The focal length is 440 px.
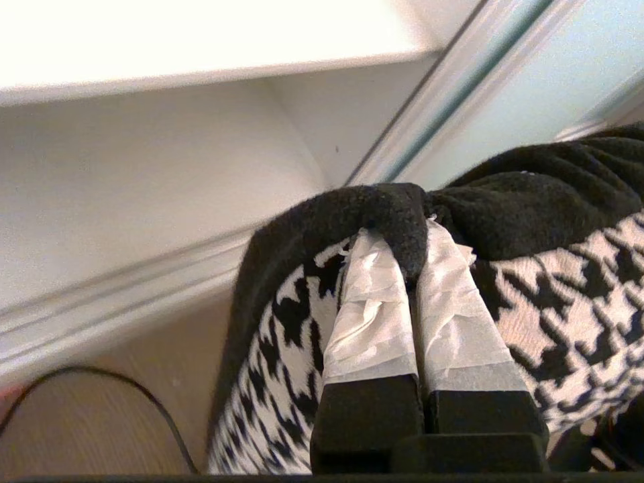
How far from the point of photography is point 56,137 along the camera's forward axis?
2.960ft

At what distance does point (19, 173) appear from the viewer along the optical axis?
2.758 ft

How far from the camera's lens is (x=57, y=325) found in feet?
2.441

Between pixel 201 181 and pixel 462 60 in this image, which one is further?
pixel 201 181

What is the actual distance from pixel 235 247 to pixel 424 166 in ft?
1.409

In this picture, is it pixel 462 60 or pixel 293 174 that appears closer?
pixel 462 60

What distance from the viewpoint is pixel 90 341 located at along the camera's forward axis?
74.9 cm

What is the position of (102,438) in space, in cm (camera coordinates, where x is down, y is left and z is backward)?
(32.6, 36.1, -74.1)

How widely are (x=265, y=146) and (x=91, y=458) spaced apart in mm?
742

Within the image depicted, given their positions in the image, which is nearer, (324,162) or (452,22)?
(452,22)

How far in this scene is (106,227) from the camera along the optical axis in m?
0.856

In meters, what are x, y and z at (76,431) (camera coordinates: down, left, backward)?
(0.310, 0.397, -0.734)

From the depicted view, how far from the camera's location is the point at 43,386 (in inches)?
29.23

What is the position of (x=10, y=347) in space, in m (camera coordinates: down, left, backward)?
(0.164, 0.478, -0.705)

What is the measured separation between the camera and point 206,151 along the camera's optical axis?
3.384ft

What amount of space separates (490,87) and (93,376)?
836 millimetres

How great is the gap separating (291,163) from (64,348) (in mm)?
633

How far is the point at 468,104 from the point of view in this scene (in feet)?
2.410

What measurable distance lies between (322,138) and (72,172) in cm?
51.8

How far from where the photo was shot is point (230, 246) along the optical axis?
0.938 meters

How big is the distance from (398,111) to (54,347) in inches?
27.85
